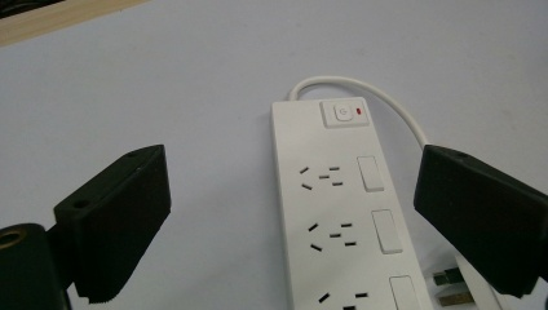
> Give me the range from the camera to the power strip at (336,213). Roughly is fine. Tell me briefly.
Around 0.20 m.
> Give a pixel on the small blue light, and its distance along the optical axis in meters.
I don't see any small blue light in this image.
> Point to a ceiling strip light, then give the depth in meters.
I can't see the ceiling strip light here.
> How far back from the lens is the point at (140,16)? Roughly is fine. Tell me briefly.
0.35 m, roughly.
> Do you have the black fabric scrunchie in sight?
no
> Point to the red light, then give the depth in meters.
(358,111), 0.24 m
